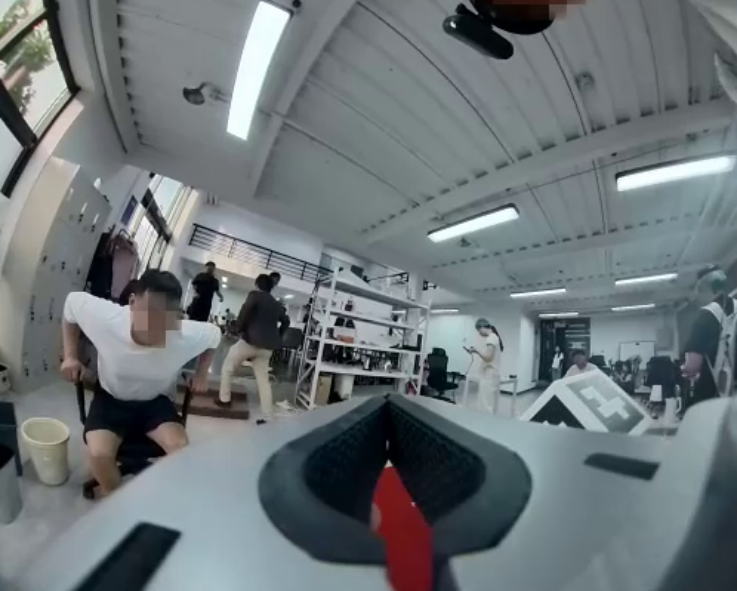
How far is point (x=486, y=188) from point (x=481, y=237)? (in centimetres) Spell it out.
One hundred forty-four centimetres.
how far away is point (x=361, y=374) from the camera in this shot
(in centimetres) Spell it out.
Three hundred eleven centimetres.
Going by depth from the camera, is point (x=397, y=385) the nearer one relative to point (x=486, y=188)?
No.
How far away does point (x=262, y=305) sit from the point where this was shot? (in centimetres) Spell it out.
Two hundred nineteen centimetres.
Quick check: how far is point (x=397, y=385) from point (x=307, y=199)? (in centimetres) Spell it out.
Three hundred sixty-one centimetres.
